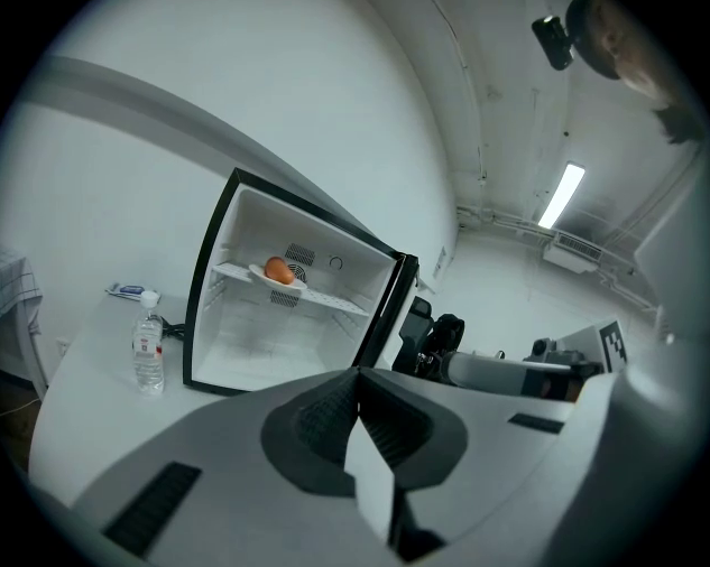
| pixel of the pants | Not visible |
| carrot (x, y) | Not visible |
| pixel [385, 196] depth estimate (m) | 1.159 |
